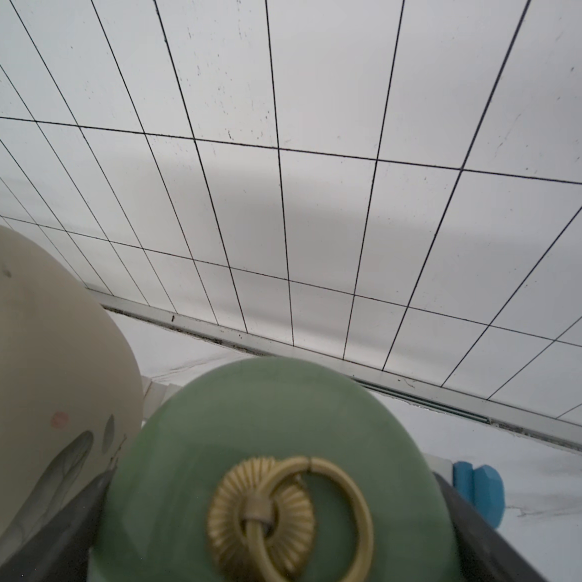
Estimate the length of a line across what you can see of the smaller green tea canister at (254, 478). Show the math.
Real size: about 7.3 cm
Edges: (112, 478), (435, 478)
Size in pixels = 435 - 112 = 323 px
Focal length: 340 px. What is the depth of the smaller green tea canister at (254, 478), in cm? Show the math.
Depth = focal length * real size / size in pixels = 340 * 7.3 / 323 = 7.7 cm
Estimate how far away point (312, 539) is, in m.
0.062
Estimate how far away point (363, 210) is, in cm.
28.7
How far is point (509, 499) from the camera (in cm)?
36.9
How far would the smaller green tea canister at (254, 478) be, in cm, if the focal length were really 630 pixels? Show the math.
Depth = focal length * real size / size in pixels = 630 * 7.3 / 323 = 14.2 cm
